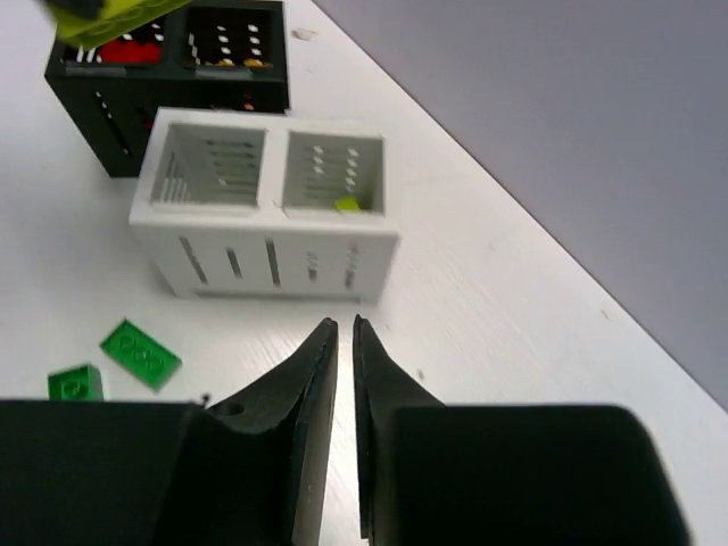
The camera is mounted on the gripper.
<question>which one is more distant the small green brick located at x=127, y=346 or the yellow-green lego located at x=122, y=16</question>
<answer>small green brick</answer>
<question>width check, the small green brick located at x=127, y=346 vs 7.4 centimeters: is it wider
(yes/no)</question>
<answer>No</answer>
